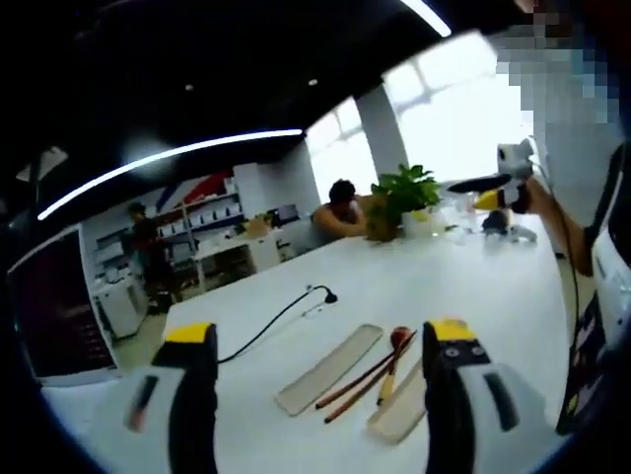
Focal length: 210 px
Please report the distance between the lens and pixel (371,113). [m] ~2.67 m
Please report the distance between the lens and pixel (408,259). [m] ~0.71 m
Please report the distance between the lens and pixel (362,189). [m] ~3.42 m
